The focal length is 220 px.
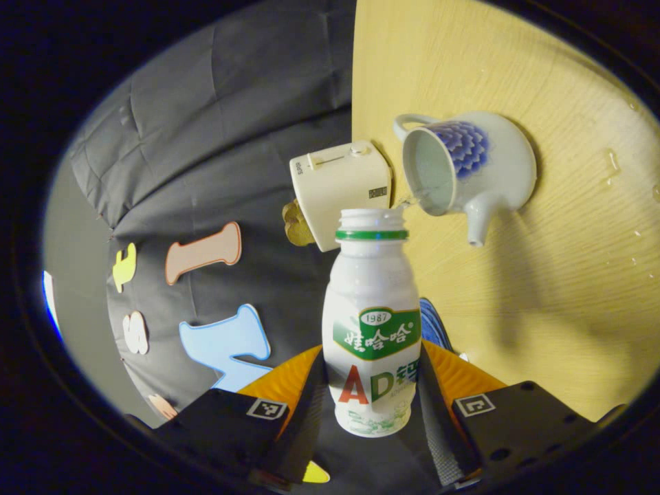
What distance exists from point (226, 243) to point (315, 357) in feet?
2.086

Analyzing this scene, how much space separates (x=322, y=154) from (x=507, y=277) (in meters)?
0.367

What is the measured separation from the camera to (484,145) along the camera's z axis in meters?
0.103

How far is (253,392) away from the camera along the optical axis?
0.081 m

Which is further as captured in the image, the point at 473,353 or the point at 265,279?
the point at 265,279

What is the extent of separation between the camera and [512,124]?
9.4cm

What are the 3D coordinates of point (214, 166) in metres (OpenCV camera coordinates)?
(-0.444, -0.337, 0.688)

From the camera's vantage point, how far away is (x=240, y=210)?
0.728m

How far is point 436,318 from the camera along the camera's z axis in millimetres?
386

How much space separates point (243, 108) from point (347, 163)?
48.6cm

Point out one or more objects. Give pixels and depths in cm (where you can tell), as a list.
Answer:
- water bottle [372,323]
- open teapot [469,166]: 10.8 cm

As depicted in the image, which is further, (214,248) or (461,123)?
(214,248)

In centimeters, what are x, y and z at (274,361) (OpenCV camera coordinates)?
(-16.3, 34.6, 50.9)

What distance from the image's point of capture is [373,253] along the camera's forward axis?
10.3 centimetres

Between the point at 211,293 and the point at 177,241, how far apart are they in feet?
0.998

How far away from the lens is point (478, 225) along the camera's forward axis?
0.122 metres

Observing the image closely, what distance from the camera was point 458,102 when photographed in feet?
0.476

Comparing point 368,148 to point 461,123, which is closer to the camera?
point 461,123
